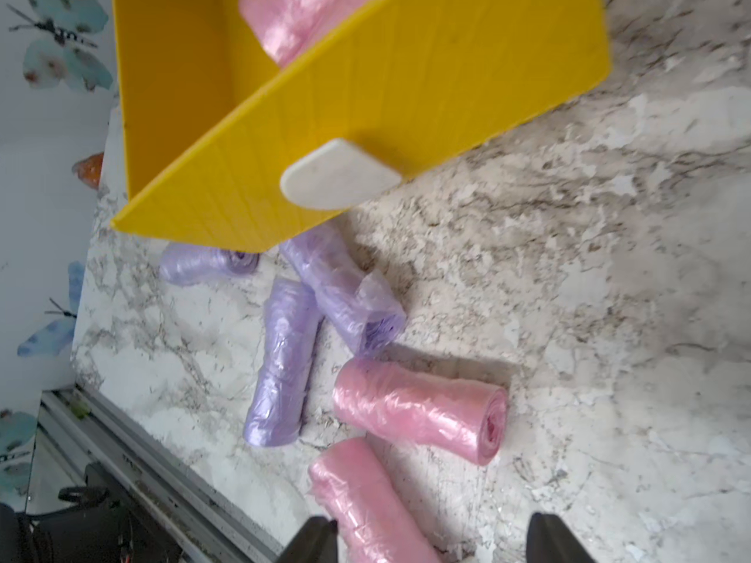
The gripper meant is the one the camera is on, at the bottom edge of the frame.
[request] So if I just push forward from here, do I pass within 41 mm of the yellow plastic drawer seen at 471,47? Yes or no?
[reply] No.
[request] Determine the vertical component, in the gripper camera image, of the pink roll seen at 392,555's offset from the gripper's pointing line. (Unit: millimetres) Answer in a sentence.
[reply] Shift 105 mm down to line up.
[request] Is the pink roll seen at 392,555 beyond where the jaws end up after a 120 mm advance along their pointing direction? Yes or no?
[reply] No.
[request] how far left or right do the fingers have to go to be in line with the pink roll seen at 392,555
(Unit: millimetres) Answer in a sentence.
[reply] It comes to 16 mm left.
[request] The yellow plastic drawer: how far in front of the fingers, along the direction the hand points? (Unit: millimetres) Tell me briefly.
[reply] 56 mm from the fingertips.
